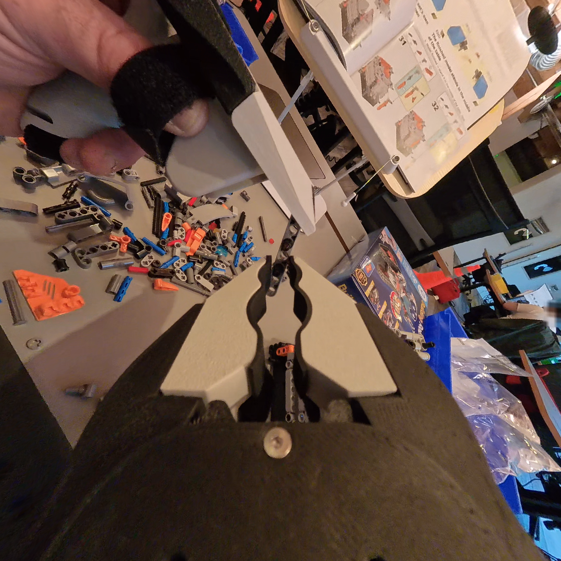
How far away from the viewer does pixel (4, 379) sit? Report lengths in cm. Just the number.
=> 13.3
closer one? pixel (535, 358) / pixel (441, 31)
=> pixel (441, 31)
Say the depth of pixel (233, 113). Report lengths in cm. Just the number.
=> 9.2
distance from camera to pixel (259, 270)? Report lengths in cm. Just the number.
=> 11.6
